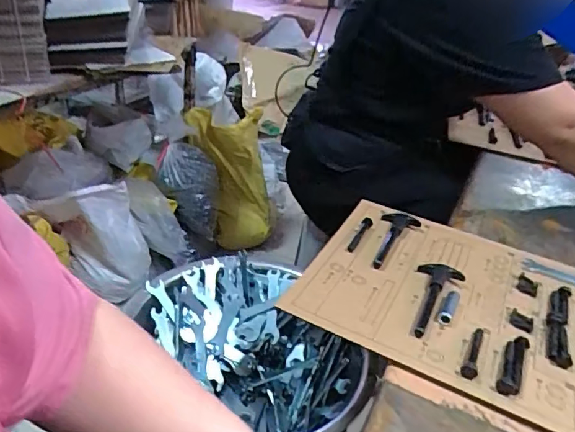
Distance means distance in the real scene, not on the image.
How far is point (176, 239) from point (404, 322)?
4.132ft

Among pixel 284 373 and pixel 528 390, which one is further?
pixel 284 373

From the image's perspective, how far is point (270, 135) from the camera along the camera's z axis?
2739 millimetres

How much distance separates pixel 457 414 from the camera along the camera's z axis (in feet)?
1.523

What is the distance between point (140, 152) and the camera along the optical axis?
192.3cm

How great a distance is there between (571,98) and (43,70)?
1200 mm

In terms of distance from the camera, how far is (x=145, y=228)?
167.9 centimetres

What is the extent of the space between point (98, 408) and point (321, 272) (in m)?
0.354

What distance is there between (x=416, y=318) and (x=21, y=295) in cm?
44.7

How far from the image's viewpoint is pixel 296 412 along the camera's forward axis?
675 millimetres

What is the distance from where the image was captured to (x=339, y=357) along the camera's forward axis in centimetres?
70.2

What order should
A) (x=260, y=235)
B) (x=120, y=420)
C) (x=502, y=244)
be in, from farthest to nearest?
1. (x=260, y=235)
2. (x=502, y=244)
3. (x=120, y=420)

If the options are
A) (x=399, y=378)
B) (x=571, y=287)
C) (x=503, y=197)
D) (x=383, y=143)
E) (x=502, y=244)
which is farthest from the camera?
(x=383, y=143)

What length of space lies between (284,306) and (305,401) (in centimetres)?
19.7

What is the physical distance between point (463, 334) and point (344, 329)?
0.136m

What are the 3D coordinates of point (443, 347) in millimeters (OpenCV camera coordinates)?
(166, 140, 531)

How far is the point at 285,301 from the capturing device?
1.865ft

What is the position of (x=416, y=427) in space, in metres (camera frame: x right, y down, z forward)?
(0.115, 0.189, 0.444)

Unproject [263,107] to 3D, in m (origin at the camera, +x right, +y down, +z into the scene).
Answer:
(-0.138, -0.608, 2.729)

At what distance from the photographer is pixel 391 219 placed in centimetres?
73.2

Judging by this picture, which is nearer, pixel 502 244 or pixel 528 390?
pixel 528 390

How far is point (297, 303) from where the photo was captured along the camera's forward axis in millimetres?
566

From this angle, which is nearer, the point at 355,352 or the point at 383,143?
the point at 355,352
